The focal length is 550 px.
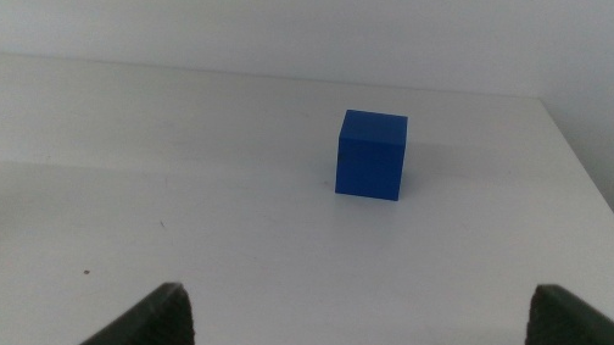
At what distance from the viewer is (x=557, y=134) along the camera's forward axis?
21.83 inches

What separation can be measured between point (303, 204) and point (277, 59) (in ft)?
0.89

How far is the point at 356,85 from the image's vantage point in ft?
2.11

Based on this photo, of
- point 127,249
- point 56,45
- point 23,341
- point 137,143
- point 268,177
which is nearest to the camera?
point 23,341

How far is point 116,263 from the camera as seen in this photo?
0.36 m

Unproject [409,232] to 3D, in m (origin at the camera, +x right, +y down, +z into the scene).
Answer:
(0.075, 0.044, 0.400)

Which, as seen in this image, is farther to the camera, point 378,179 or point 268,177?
point 268,177

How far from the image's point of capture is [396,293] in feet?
1.12

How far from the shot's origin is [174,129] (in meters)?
0.52

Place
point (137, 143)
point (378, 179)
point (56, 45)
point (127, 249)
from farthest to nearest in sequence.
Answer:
point (56, 45) > point (137, 143) > point (378, 179) > point (127, 249)

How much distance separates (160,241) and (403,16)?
0.38 metres

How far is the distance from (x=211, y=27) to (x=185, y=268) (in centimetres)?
36.0

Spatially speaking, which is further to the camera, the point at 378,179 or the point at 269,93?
the point at 269,93

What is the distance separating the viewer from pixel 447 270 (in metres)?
0.36

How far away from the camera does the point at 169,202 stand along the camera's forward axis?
0.42 metres

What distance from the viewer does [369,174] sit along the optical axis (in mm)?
430

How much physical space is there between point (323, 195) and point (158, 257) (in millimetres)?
136

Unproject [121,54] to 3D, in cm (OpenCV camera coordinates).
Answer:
(-21.7, -13.9, 66.1)

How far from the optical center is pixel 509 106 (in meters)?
0.61

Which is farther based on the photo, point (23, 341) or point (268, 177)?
point (268, 177)

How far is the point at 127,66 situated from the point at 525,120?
17.88 inches

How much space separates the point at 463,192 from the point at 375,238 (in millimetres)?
104

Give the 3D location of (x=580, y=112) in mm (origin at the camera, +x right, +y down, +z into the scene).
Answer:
(323, -70, 639)
